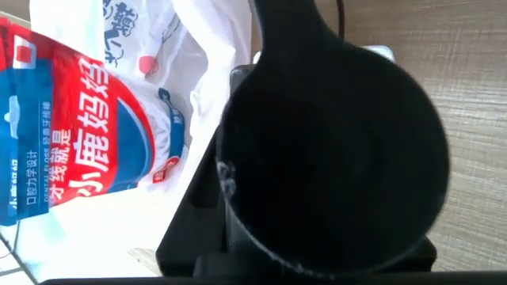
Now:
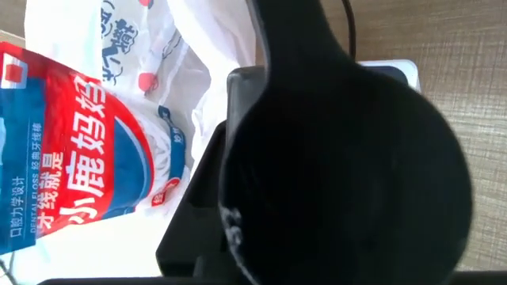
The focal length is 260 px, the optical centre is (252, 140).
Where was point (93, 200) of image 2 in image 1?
[99, 175]
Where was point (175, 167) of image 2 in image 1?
[175, 146]
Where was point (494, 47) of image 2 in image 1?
[470, 34]
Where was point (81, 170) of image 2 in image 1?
[87, 147]
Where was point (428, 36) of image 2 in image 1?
[412, 23]
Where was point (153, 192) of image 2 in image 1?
[154, 170]
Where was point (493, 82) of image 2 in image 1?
[466, 68]
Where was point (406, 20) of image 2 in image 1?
[392, 8]
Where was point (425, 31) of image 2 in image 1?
[409, 19]
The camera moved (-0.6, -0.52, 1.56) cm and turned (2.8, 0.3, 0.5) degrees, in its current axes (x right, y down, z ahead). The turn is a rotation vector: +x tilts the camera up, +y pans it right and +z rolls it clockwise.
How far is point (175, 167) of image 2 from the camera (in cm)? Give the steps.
Same point in image 1: (175, 146)
Lens distortion: small
Without the rotation = (175, 146) rotated by (-2.8, -0.3, -0.5) degrees = (173, 159)
Disparity in y = 159 − 167 = -8 px, too small to triangulate
Depth ≈ 27.8 cm
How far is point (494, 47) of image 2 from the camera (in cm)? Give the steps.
Same point in image 1: (470, 34)
Lens distortion: small
Without the rotation = (470, 34) rotated by (-2.8, -0.3, -0.5) degrees = (463, 47)
Disparity in x = 463 − 494 = -31 px
Pixels from centre = 463 − 252 = 211 px
Depth = (focal length × move right − pixels from centre × move ahead) / disparity = (260 × (-0.6) − 211 × 1.56) / (-31) = (-156 − 329.16) / (-31) = -485.16 / (-31) = 15.7 cm
